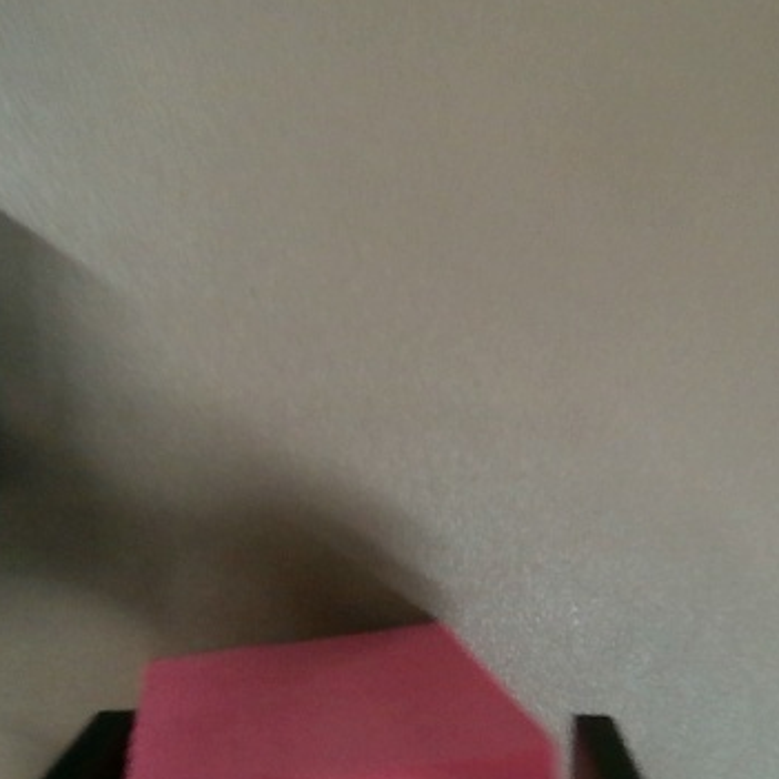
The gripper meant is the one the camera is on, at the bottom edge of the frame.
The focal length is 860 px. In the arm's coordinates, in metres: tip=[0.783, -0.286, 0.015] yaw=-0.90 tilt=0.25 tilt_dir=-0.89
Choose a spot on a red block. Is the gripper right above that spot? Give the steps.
Red block: pixel (338, 740)
Going straight down, the gripper lands at: (354, 774)
Gap right in the picture ≈ -0.008 m
Gap up in the picture ≈ 0.022 m
Picture right, in the arm's axes = (cos(yaw), sin(yaw)) = (cos(-0.90), sin(-0.90)) = (0.622, -0.783)
Picture up, in the arm's axes = (-sin(yaw), cos(yaw)) = (0.783, 0.622)
Move = gap right · picture right + gap up · picture up = -0.008 · (0.622, -0.783) + 0.022 · (0.783, 0.622) = (0.012, 0.020) m
Target = tip + move = (0.783, -0.286) + (0.012, 0.020) = (0.795, -0.266) m
Length of the move = √(0.012² + 0.020²) = 0.023 m
Lined up (within 0.02 m)? 0.023 ≥ 0.02, so no
